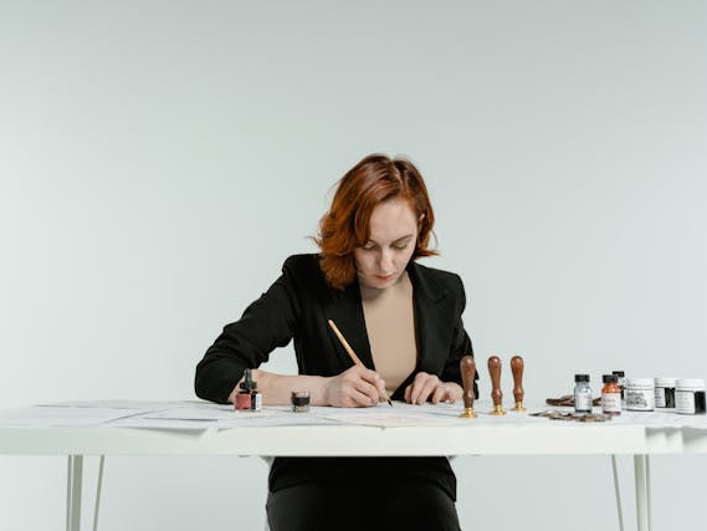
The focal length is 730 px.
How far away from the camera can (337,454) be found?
3.72 ft

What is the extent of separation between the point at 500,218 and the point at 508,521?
131 centimetres

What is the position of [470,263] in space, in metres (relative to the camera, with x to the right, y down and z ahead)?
(0.51, -0.01, 3.15)

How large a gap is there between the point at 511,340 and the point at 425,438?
6.85 ft

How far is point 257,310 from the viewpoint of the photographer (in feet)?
6.15

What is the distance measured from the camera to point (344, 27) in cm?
335

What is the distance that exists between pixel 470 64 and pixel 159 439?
262 cm

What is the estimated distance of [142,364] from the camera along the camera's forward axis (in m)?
3.13

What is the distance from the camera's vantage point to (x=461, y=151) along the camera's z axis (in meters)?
3.25

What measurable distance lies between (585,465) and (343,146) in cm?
176

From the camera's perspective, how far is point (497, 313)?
3140mm

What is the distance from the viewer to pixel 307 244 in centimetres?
318

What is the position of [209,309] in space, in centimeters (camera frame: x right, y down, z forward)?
(-62, 19, 313)

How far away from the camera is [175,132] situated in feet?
10.7

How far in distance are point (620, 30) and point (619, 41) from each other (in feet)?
0.18

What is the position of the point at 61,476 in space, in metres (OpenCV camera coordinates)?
(-1.25, 0.91, 3.14)

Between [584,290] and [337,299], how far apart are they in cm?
160

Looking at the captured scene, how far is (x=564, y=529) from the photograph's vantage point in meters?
3.10
